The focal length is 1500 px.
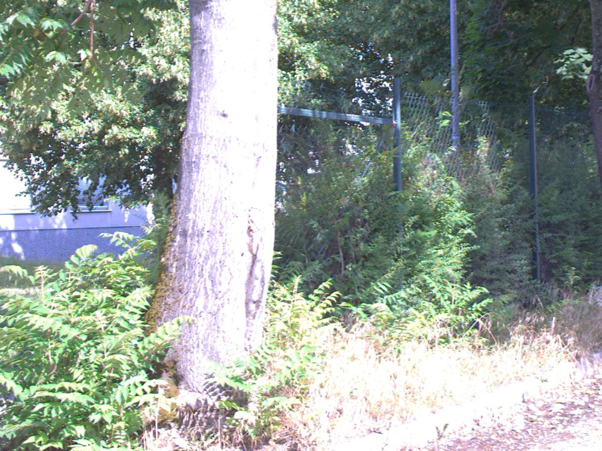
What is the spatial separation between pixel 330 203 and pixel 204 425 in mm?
2750

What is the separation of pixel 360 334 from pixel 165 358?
1701mm

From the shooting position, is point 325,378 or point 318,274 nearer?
point 325,378

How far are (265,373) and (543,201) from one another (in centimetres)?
656

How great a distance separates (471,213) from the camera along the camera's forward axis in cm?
1181

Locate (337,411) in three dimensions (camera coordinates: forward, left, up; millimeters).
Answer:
(7924, -195, -979)

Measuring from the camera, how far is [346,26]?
969 inches

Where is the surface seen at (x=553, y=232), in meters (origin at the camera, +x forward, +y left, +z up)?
(14.17, -2.39, -0.06)

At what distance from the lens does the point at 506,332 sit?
11319 mm

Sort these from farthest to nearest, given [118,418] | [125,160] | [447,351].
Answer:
[125,160]
[447,351]
[118,418]

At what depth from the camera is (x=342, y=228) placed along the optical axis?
34.5 feet

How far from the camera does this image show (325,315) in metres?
8.54

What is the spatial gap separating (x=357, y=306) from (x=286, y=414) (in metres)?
2.63

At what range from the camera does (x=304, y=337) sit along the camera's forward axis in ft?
27.3

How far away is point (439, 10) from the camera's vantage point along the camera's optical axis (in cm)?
2248

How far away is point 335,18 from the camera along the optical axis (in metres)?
26.1

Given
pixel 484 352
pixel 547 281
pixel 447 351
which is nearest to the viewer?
pixel 447 351

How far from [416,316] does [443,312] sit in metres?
0.92

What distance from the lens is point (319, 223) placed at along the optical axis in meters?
10.3

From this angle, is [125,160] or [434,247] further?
[125,160]

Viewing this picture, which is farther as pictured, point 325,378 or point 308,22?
point 308,22

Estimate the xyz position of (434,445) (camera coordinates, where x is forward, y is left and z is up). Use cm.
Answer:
(852, -76, -124)

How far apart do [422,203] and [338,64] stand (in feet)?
40.8
